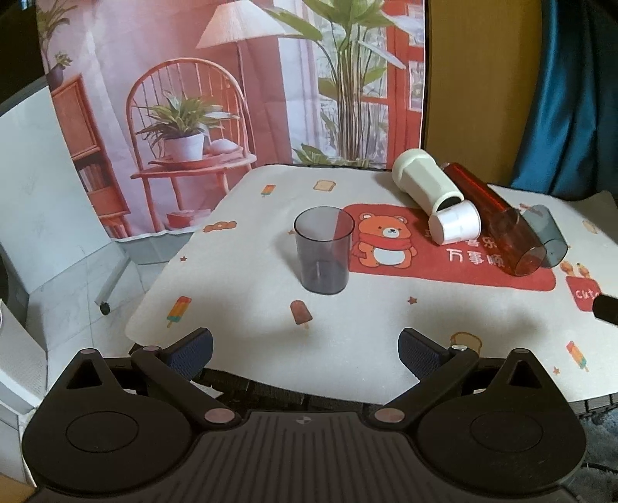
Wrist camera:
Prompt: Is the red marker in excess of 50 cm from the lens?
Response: Red marker not visible

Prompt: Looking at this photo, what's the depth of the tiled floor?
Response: 115.3 cm

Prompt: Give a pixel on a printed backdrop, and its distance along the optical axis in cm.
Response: <216, 97>, 65.7 cm

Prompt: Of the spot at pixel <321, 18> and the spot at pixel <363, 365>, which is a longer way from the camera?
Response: The spot at pixel <321, 18>

